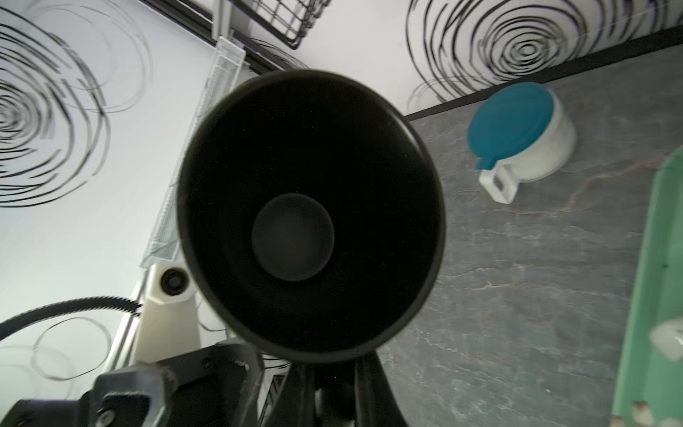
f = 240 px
Operator: For the log: distance between the point at (477, 188) and the white container at (518, 125)? Answer in a sentence.
Robot: The Euclidean distance from the point at (477, 188) to the white container at (518, 125) measures 11.8 centimetres.
Operator: Tell me how far into the scene the point at (79, 268) sits, measured from the camera. Answer in a sentence.
Robot: The depth at the point at (79, 268) is 48.5 centimetres.
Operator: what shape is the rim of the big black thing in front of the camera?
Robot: Its rim is round.
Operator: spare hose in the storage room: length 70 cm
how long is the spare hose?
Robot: 70 cm
Operator: Please report the distance between the lens and the white container at (518, 125). Answer in a sentence.
Robot: The white container at (518, 125) has a depth from the camera of 25.4 centimetres.
Operator: Tell me how far into the scene the point at (65, 197) sits, measured from the camera. Answer in a sentence.
Robot: The point at (65, 197) is at a depth of 46.7 centimetres.
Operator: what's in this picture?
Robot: A wrist-camera view of a grey marbled surface with a round black cup-like object up close, a white lidded container with a handle, part of a green tray, and walls with black swirl patterns.
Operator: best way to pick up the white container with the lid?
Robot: Grip it by the handle.
